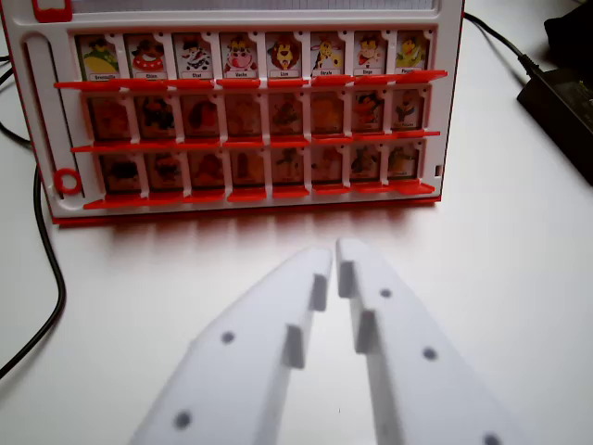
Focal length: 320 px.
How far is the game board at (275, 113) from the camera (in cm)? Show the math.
Real span ≈ 30.7 cm
Edge pixels: (23, 113), (451, 113)
Apparent span = 451 − 23 = 428 px
Distance = focal length × real span ÷ apparent span = 320 × 30.7 ÷ 428 = 23.0 cm
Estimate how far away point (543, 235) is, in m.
0.27
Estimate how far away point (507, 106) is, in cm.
33.8
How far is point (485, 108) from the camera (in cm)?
33.5
